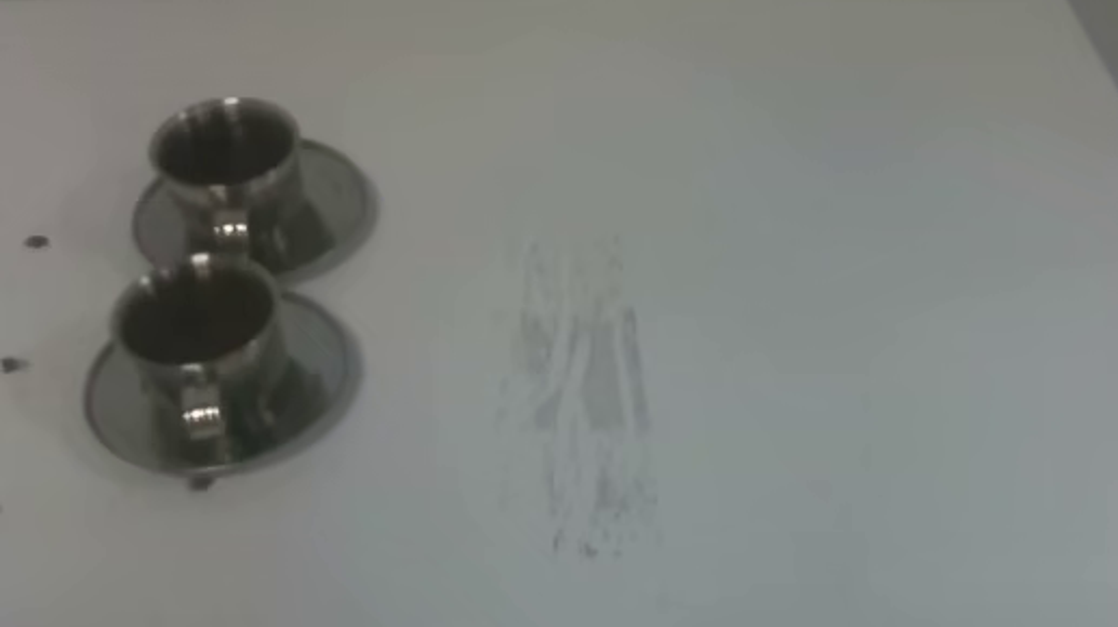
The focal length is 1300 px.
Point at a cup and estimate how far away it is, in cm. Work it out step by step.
Pixel: (228, 154)
Endpoints: (165, 183), (300, 173)
Apparent size = sqrt((300 - 165)^2 + (183 - 173)^2) = 135 px
Physical size: about 5.0 cm
Depth = focal length * physical size / apparent size = 1300 * 5.0 / 135 = 48.1 cm
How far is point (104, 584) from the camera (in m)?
0.431
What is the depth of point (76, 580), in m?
0.432
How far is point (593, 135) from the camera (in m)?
0.595
